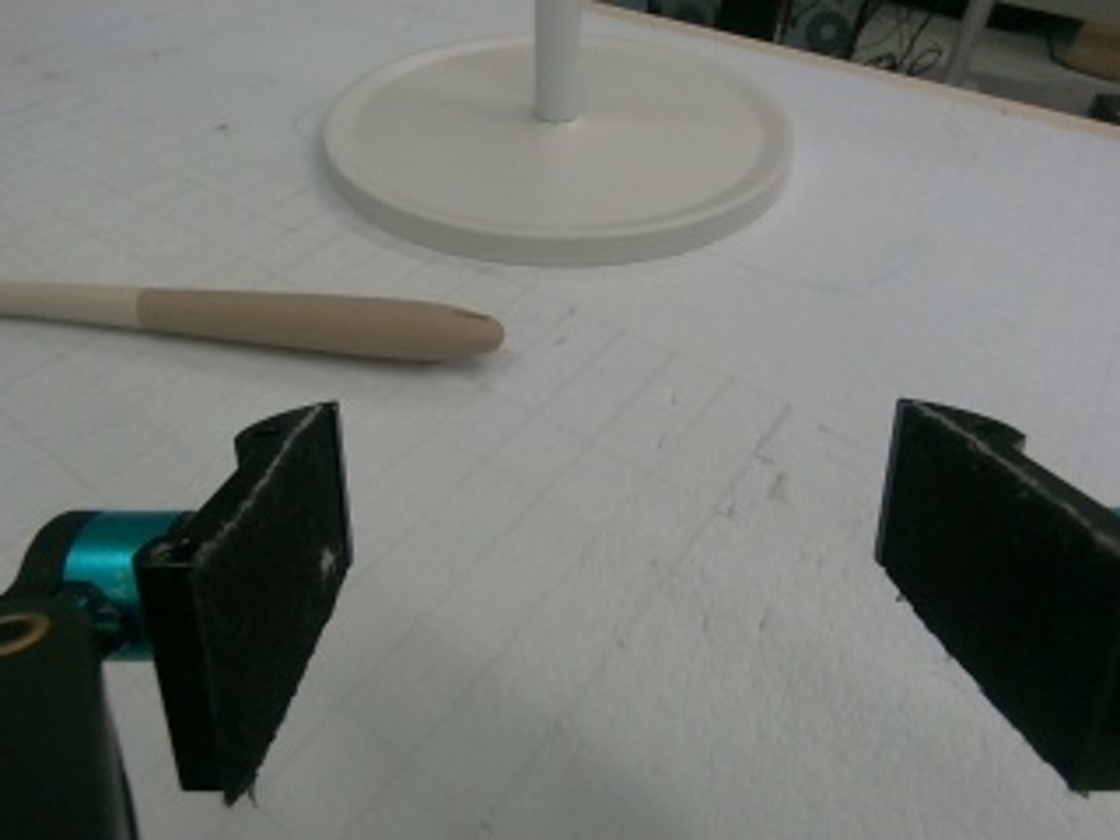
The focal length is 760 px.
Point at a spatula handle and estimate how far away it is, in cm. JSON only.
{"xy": [379, 327], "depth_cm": 22.6}
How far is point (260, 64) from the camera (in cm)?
41.5
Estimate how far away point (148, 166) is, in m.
0.332
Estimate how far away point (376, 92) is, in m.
0.358
